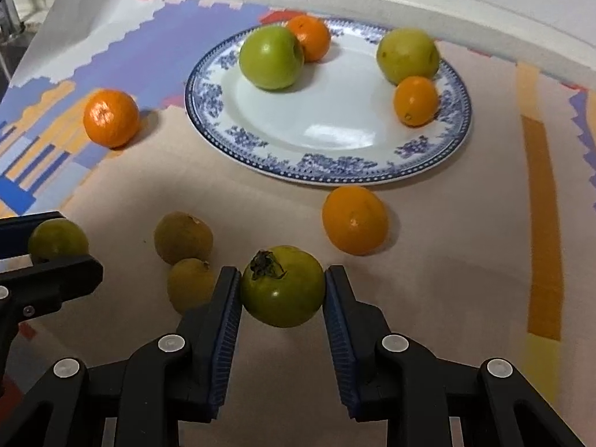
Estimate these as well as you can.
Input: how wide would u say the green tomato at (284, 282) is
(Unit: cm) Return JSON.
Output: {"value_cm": 2.6}
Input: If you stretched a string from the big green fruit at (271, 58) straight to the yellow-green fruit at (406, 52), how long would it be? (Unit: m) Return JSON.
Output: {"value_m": 0.098}
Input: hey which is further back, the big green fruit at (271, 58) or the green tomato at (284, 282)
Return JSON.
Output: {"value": "big green fruit"}
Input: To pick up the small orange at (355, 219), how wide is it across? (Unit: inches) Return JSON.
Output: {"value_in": 1.2}
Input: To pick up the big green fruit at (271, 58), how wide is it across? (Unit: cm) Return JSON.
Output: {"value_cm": 4.7}
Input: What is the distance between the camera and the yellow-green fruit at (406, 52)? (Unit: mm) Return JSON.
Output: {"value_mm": 235}
